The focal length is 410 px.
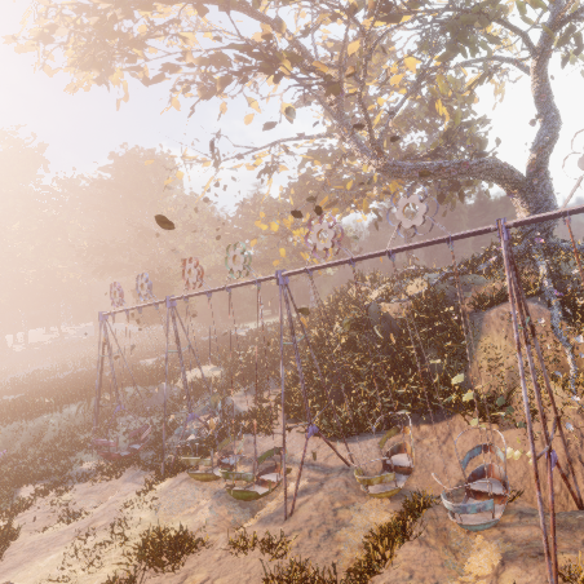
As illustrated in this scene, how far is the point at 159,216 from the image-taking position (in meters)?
7.33

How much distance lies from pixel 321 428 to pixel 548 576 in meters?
9.60

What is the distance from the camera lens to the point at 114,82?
25.2 metres

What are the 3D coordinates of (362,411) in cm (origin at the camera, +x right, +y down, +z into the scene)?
(263, 434, 1535)

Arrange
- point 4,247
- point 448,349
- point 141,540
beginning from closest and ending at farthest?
point 141,540 < point 448,349 < point 4,247

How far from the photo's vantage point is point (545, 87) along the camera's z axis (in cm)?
2019

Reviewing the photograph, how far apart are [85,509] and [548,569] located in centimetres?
1357

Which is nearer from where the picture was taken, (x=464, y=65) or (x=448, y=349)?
(x=448, y=349)

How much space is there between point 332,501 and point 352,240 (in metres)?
45.5

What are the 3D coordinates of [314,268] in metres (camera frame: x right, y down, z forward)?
(0.62, -0.65, 10.85)

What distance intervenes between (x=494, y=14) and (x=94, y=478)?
25346mm

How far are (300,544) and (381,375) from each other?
7.65 metres

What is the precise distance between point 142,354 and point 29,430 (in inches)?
863

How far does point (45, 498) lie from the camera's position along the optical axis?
51.0 feet

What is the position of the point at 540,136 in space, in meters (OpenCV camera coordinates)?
(12.61, -7.89, 19.95)

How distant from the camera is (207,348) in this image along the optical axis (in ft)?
133

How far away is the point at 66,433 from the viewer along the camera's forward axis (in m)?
24.0

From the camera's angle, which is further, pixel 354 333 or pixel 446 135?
pixel 446 135

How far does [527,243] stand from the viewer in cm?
2036

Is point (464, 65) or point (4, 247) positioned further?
point (4, 247)

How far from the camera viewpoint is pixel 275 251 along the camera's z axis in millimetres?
59993

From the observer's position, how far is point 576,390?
11.6 meters

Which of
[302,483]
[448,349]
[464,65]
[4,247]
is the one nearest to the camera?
[302,483]
